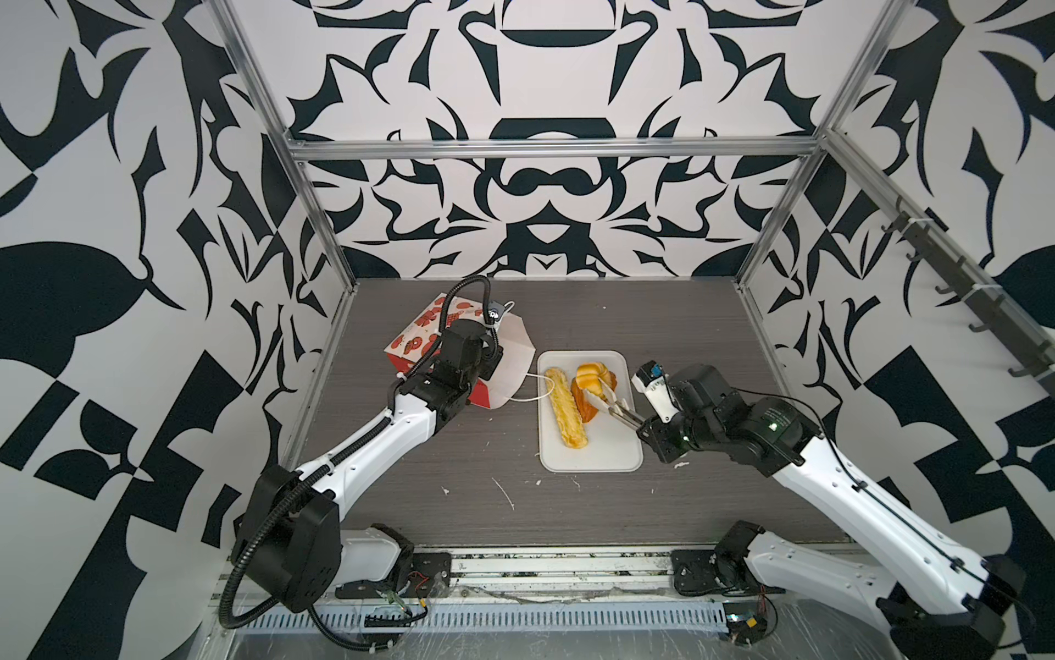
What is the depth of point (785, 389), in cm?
105.2
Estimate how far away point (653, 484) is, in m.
0.859
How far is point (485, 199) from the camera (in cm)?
107.9
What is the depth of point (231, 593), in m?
0.359
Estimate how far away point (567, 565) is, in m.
0.764
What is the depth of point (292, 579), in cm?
40.7
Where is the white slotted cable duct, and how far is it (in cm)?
(338, 619), 71.3 cm
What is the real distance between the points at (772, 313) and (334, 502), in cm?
115.2
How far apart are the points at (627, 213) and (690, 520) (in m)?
0.744
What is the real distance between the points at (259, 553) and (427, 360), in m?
0.309
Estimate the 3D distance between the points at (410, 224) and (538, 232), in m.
0.350
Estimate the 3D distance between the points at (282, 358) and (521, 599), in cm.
72.2
